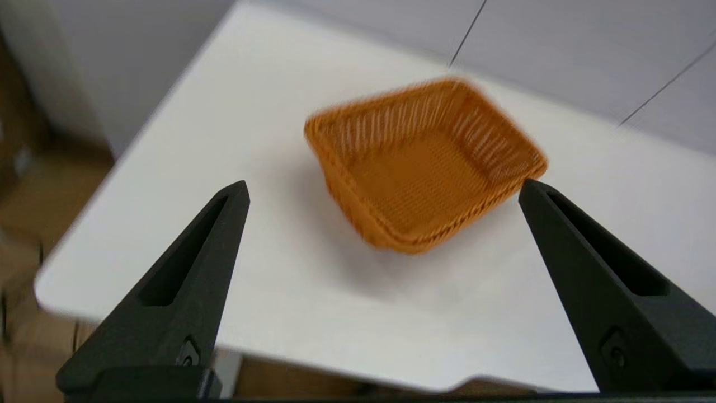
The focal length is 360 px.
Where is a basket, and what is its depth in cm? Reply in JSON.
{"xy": [426, 155], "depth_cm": 52.1}
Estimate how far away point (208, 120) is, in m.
0.437
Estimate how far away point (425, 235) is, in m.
0.347
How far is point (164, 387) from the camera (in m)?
0.056
